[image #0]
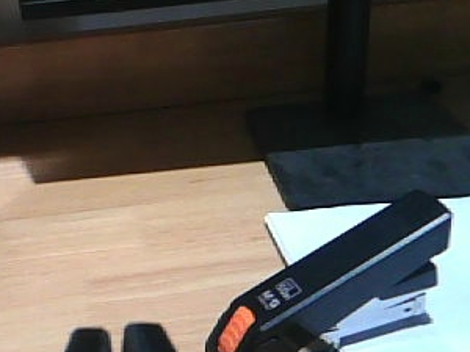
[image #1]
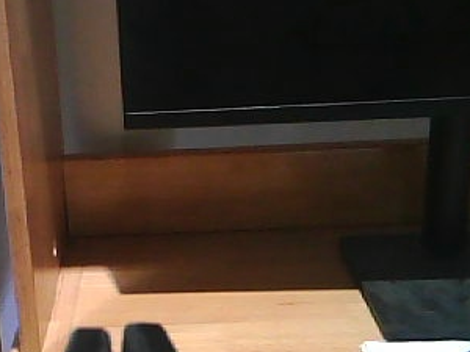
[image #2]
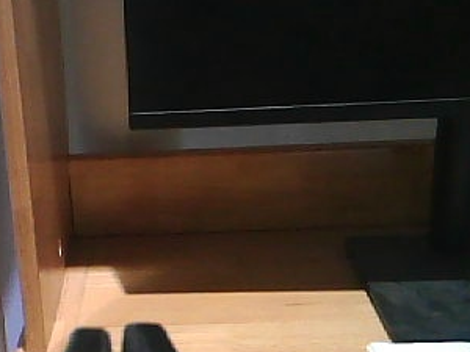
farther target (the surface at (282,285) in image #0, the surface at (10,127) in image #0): The surface at (10,127) in image #0.
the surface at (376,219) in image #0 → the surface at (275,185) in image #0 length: 19.5 centimeters.
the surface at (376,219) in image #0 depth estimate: 43.8 centimeters.
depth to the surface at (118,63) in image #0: 72.7 centimeters.
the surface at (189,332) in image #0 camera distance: 47.9 centimeters.
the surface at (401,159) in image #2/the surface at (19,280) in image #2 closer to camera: The surface at (19,280) in image #2.
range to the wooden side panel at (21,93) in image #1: 50.8 centimeters.
